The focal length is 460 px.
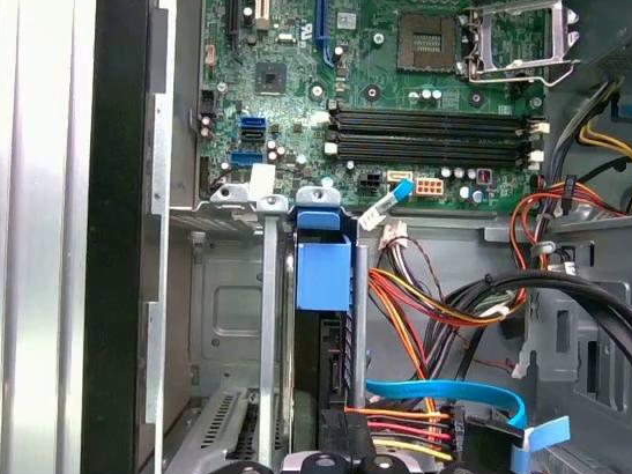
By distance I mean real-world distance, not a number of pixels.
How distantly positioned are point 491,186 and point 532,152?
0.035 m

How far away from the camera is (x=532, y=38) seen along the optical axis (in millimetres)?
336

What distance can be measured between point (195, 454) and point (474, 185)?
25.0 cm

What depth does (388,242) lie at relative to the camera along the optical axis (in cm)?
31.7

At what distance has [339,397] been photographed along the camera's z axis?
0.600ft

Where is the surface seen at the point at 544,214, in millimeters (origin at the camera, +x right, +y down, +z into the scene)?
(158, -15, 317)

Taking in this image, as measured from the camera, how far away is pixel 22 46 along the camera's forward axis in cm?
33.6

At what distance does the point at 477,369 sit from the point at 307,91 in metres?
0.238

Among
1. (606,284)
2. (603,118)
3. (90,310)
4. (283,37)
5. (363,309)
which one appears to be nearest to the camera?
(90,310)

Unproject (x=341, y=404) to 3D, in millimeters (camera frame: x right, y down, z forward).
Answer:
(10, 68, 183)

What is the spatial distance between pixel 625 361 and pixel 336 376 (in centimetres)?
16.5

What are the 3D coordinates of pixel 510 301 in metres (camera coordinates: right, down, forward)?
(0.134, 0.044, 0.314)

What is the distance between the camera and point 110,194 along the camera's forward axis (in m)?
0.161

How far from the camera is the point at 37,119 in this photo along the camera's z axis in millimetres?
333

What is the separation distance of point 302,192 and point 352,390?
3.30 inches

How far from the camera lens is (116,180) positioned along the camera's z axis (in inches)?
6.34

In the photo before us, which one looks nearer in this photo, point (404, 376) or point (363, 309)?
point (363, 309)

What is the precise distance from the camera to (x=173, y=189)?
0.891 feet

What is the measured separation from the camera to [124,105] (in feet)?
0.533

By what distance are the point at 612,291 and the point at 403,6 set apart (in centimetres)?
23.6

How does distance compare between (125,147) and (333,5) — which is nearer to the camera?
(125,147)

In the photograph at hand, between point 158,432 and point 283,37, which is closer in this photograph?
point 158,432

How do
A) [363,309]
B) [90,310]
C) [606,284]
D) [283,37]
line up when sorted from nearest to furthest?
[90,310] < [363,309] < [606,284] < [283,37]
